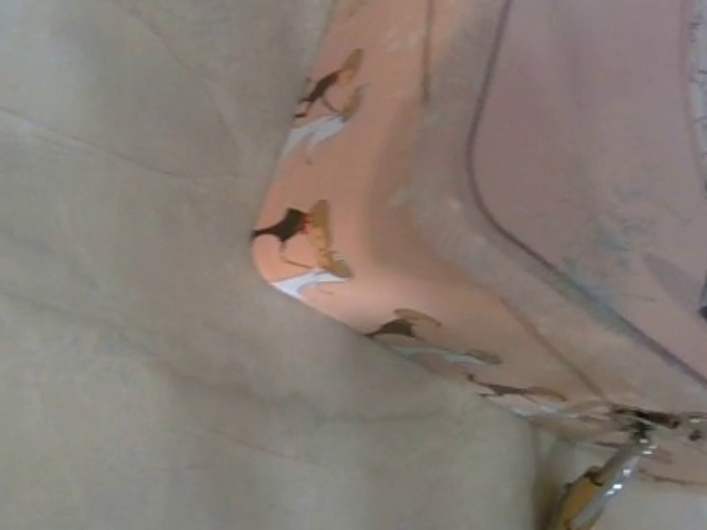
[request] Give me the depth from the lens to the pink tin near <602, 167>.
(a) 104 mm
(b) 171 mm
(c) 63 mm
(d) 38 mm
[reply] b
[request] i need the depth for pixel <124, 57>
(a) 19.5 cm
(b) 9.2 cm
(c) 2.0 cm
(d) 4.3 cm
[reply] a
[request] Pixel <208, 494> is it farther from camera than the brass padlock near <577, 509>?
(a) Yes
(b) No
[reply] b
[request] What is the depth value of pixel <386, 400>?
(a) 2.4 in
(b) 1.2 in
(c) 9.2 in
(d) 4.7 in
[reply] c
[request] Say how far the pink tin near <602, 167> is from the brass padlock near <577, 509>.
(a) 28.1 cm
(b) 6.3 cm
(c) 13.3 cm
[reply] c
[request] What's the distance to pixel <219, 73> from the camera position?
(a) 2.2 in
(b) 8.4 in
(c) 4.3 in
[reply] b
